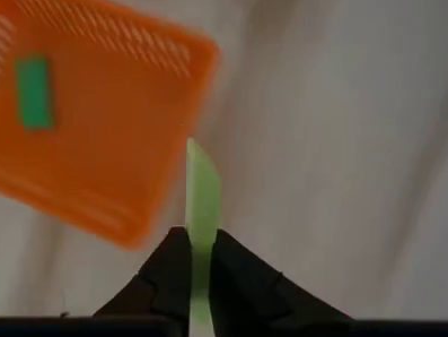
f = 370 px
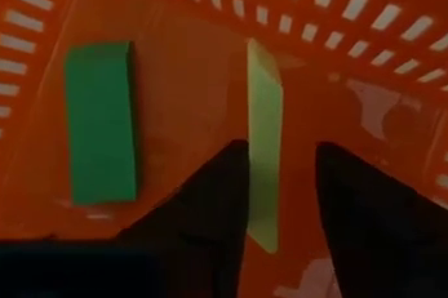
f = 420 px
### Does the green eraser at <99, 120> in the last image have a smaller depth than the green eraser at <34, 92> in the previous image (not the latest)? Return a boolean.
True

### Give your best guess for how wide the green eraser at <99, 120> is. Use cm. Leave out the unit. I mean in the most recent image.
2.1

